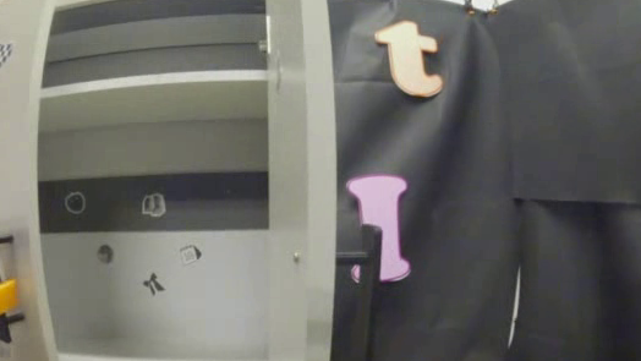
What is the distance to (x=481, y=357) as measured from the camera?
1084 millimetres

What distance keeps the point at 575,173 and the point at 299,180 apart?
3.100 feet

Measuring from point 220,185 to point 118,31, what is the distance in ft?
1.352

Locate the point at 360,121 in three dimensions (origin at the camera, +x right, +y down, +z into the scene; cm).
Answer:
(11.3, -18.7, 108.4)

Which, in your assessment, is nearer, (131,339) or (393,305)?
(131,339)

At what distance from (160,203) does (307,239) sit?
0.639m

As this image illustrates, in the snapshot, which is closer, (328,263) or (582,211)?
(328,263)

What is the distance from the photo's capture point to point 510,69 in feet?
3.631

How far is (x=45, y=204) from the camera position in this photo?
27.64 inches

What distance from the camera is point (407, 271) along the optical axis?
1060 millimetres

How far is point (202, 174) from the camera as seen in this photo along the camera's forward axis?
0.790 m

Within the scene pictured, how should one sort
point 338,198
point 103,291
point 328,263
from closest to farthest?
1. point 328,263
2. point 103,291
3. point 338,198

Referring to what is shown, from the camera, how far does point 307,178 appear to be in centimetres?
21.7

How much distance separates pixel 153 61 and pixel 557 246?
113.1cm

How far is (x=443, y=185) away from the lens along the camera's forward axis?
1099 millimetres

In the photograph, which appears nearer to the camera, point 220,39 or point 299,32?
point 299,32

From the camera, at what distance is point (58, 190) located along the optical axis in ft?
2.335

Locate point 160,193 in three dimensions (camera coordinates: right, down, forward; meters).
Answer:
(-0.329, 0.024, 0.770)

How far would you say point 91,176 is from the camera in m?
0.734

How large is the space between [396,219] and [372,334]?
2.761 feet

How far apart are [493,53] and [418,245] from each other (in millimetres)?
761

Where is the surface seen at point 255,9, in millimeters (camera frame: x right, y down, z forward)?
(-88, -319, 576)

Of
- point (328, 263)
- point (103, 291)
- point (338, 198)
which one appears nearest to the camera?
point (328, 263)
